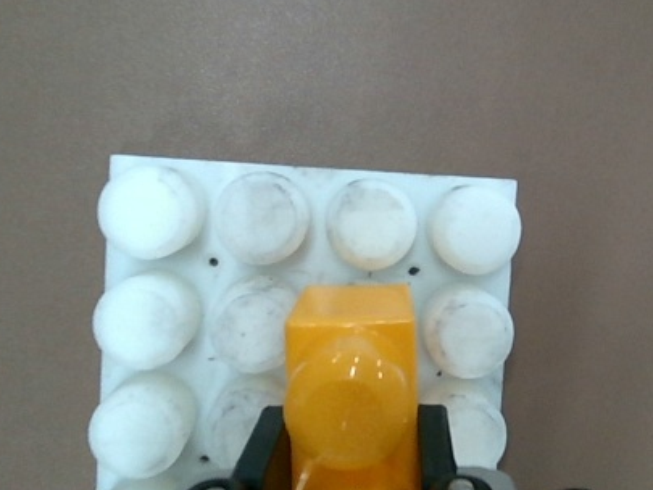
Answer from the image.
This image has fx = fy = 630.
Prompt: distance from camera to the surface at (473, 129) (millimeters)?
Response: 201 millimetres

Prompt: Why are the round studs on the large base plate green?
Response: They're white, not green.

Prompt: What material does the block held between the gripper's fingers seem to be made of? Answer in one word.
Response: Plastic

Prompt: What depth does the camera see the surface at (603, 373) at (millimeters)?
Response: 211 millimetres

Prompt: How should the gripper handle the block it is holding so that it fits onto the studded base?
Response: Keep it level, line it up with the studs, and press it straight down gently.

Prompt: In this picture, how far from the camera is the yellow block at (347, 392) (millimeters)?
Response: 134 millimetres

Prompt: From where this photo was taken, how far away is the surface at (386, 168) (millimeters)?
Response: 202 millimetres

